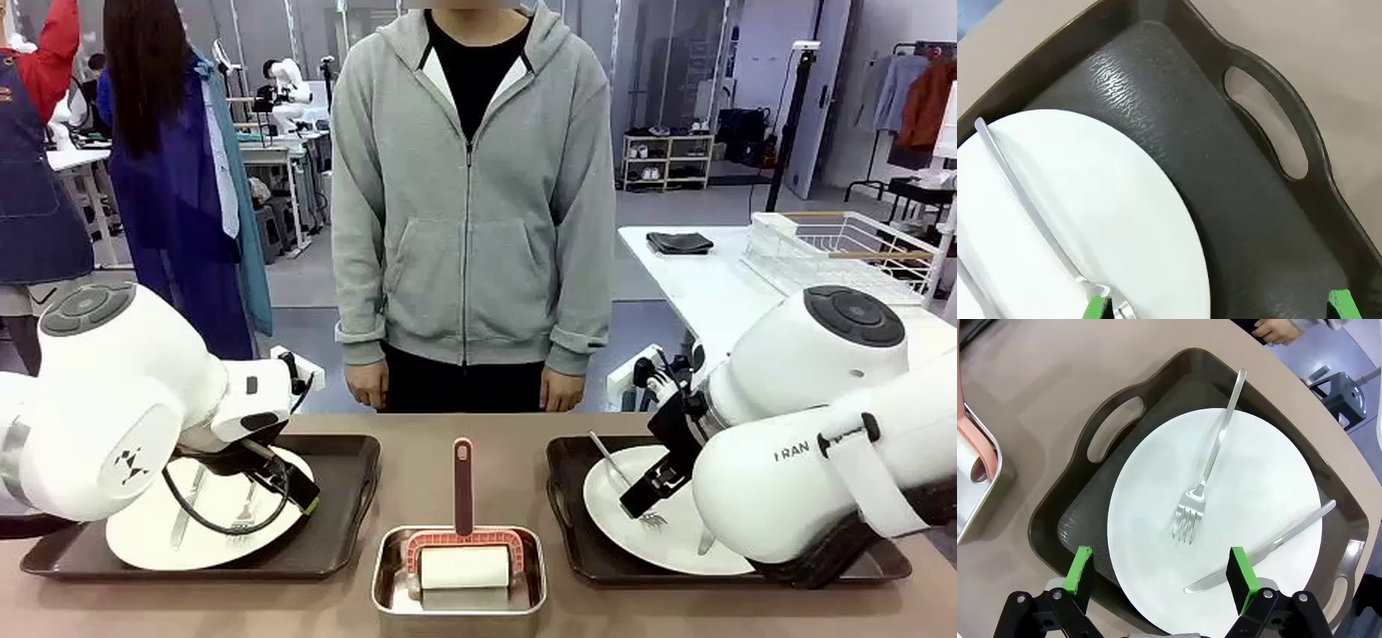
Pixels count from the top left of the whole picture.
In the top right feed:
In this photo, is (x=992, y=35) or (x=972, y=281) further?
(x=992, y=35)

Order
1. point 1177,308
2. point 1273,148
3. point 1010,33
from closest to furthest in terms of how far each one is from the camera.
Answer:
point 1177,308 → point 1273,148 → point 1010,33

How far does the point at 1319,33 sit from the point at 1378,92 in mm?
60

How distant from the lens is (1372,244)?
0.622ft

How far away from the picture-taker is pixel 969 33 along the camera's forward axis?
33.7 centimetres

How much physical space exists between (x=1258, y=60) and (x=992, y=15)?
268mm

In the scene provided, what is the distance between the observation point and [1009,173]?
26.1 cm

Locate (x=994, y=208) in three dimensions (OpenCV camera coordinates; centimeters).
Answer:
(-13.5, 3.4, 26.7)

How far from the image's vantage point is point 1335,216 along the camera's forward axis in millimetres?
207

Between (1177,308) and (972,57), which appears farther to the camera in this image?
(972,57)

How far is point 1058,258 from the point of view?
245 mm

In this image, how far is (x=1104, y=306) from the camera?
0.420ft

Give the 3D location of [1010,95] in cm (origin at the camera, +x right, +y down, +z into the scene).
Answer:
(-12.7, -5.3, 28.3)

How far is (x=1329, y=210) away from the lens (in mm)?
211

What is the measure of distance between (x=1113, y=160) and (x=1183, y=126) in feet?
0.178

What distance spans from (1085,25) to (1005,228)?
0.529ft

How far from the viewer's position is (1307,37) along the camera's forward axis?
0.254m
